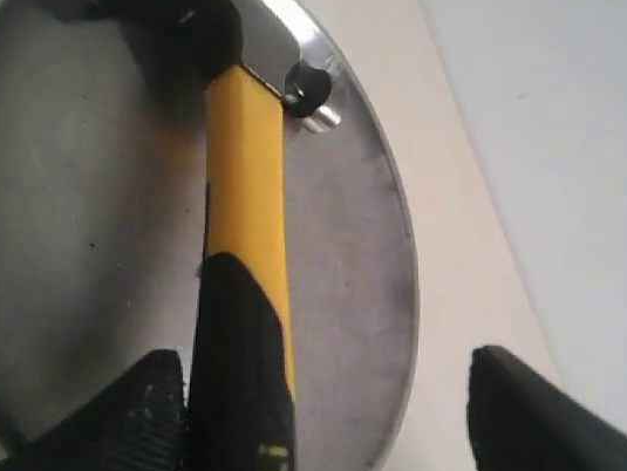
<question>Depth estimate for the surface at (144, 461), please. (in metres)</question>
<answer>0.080 m</answer>
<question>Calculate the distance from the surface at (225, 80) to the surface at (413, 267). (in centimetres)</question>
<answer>13.0 cm</answer>
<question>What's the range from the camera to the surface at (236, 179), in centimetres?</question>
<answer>14.5 cm</answer>
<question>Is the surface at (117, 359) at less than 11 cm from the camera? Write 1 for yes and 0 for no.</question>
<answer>0</answer>
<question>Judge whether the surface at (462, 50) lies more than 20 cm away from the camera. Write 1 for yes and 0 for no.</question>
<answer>1</answer>
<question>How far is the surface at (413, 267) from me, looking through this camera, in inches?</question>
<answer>10.2 in</answer>
